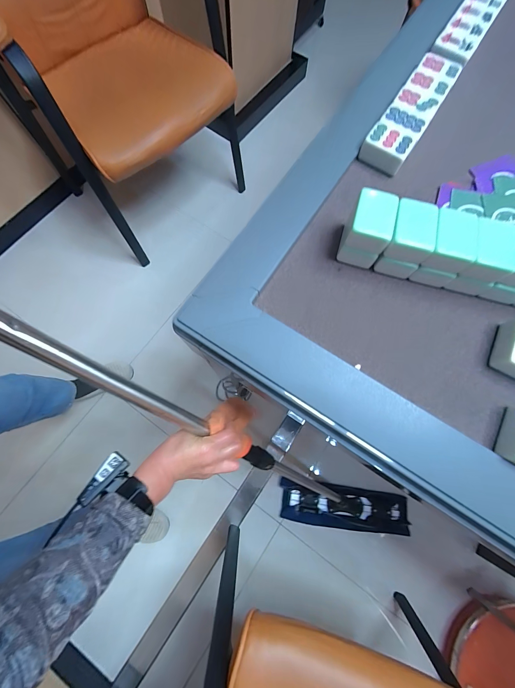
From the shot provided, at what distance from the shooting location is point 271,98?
138.2 cm

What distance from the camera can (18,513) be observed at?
92.2 centimetres

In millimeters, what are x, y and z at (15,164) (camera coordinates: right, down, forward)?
(-963, -710, 1028)

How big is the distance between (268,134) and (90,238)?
1.068m

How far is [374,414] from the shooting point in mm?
245

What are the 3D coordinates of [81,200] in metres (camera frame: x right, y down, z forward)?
(-0.884, -0.717, 1.298)

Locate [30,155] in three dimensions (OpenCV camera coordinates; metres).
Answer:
(-0.922, -0.763, 1.052)

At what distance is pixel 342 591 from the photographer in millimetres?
896

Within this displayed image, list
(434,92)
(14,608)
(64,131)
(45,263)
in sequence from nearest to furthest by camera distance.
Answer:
(14,608)
(434,92)
(64,131)
(45,263)

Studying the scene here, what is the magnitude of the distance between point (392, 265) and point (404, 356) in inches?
3.88

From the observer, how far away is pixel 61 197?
121.9 centimetres

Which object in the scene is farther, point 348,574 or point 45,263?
point 45,263

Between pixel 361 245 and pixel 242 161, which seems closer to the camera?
pixel 361 245

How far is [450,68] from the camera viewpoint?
0.350 meters

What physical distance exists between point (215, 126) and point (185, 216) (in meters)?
0.540

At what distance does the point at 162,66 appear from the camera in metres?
0.878

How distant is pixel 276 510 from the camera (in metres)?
0.935

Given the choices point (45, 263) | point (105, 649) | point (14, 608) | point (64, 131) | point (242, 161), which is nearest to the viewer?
point (14, 608)

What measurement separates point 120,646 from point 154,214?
5.434 feet

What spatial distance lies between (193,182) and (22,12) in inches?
27.19

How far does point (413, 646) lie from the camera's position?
0.808 m

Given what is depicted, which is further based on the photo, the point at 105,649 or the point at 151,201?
the point at 151,201

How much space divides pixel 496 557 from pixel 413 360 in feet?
3.716
